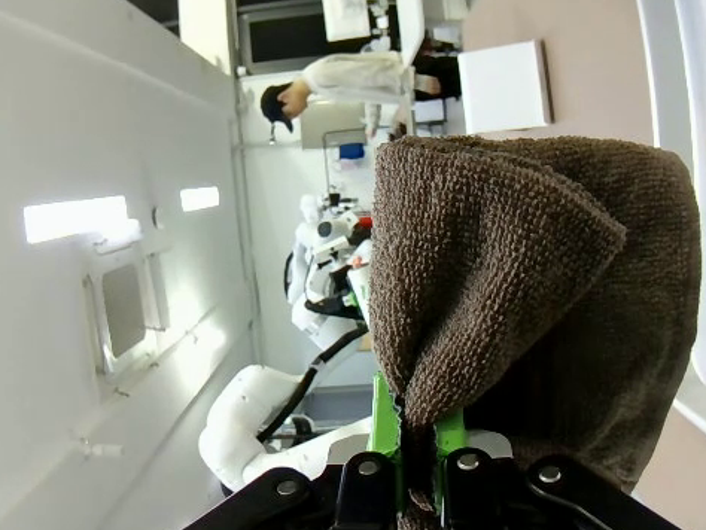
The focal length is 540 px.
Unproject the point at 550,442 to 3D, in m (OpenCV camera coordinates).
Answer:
(0.050, 0.045, 0.127)

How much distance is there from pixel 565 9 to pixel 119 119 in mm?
3202

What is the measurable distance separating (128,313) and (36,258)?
919 millimetres

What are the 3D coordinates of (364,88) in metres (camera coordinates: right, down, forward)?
(0.058, -0.792, 2.360)

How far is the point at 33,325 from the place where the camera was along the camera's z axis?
209.5 centimetres

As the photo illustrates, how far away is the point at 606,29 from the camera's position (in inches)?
16.81

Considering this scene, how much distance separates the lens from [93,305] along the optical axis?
2.623m

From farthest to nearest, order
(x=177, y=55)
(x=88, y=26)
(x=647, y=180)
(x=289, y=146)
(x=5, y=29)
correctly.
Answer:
(x=289, y=146) > (x=177, y=55) > (x=88, y=26) > (x=5, y=29) > (x=647, y=180)

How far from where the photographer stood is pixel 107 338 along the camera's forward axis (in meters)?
2.712

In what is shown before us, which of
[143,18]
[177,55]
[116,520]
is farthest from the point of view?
[177,55]

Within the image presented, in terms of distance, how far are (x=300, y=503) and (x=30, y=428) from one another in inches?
93.88

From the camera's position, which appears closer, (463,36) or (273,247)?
(463,36)

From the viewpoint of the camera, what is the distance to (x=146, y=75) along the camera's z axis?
141.72 inches

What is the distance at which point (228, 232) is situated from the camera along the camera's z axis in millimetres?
5214

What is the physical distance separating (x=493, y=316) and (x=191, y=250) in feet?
14.151

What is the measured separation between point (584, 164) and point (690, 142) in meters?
0.279

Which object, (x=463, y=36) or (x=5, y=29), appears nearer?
(x=463, y=36)

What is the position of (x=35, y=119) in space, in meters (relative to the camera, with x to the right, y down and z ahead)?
(-1.497, -0.684, 2.203)

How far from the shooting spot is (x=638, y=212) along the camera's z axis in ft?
0.395

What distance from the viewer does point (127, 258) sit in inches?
122.07

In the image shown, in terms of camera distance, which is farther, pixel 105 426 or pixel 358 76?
pixel 105 426

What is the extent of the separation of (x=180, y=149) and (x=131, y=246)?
51.20 inches

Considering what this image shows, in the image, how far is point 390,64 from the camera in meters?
2.312
